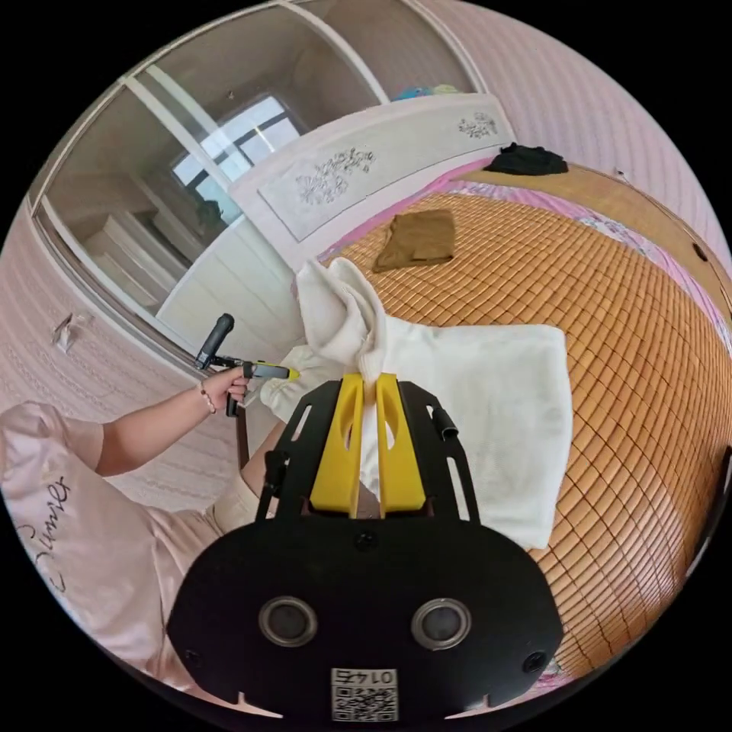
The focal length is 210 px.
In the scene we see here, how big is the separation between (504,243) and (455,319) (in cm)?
30.2

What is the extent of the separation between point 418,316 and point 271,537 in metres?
0.471

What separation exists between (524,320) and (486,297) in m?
0.098

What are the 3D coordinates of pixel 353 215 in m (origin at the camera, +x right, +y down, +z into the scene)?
(-0.064, -0.727, 0.830)

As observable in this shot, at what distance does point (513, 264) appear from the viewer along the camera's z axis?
403 millimetres

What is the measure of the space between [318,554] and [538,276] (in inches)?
22.81

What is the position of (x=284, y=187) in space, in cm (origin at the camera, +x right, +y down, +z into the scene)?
(-34.2, -76.1, 64.3)

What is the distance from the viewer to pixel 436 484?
62 millimetres

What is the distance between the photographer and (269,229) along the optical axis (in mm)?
750

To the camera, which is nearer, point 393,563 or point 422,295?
point 393,563

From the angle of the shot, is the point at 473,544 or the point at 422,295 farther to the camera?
the point at 422,295

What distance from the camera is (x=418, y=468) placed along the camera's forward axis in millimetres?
68

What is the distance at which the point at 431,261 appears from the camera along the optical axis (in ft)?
1.695

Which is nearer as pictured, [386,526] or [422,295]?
[386,526]

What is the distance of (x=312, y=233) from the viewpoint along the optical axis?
32.60 inches

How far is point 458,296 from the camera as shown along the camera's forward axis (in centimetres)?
43.4

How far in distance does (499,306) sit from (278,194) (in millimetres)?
922

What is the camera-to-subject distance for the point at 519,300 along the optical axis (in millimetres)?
365

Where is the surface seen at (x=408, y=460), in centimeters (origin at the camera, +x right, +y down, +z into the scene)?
(1.4, 3.1, 7.0)

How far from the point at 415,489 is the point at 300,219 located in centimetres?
104.4

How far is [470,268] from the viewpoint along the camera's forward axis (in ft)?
1.498
